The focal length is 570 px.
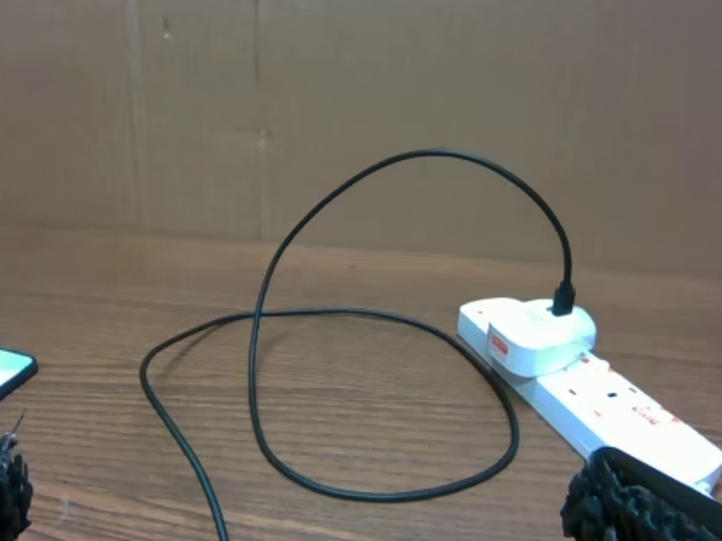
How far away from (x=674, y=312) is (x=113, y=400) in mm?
488

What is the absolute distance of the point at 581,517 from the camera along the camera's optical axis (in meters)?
0.100

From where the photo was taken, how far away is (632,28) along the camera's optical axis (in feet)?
1.743

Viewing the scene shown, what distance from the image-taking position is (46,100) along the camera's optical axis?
1.997 feet

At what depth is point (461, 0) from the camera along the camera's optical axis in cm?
53.5

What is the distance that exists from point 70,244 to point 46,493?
38.1cm

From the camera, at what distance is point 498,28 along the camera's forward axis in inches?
21.34

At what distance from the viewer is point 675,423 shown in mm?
359

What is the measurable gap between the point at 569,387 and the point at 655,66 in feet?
1.102

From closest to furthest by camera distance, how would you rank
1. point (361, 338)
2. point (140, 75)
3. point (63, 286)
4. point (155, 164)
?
1. point (361, 338)
2. point (63, 286)
3. point (140, 75)
4. point (155, 164)

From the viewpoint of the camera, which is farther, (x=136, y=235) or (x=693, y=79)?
(x=136, y=235)

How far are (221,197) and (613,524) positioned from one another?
1.943 feet

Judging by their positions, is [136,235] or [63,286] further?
[136,235]

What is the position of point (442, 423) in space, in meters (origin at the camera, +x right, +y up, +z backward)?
(0.054, -0.102, -0.384)

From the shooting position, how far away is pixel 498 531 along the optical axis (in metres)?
0.309

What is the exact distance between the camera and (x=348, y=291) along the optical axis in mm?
549

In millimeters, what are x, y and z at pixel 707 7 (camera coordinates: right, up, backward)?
(304, 232, -520)
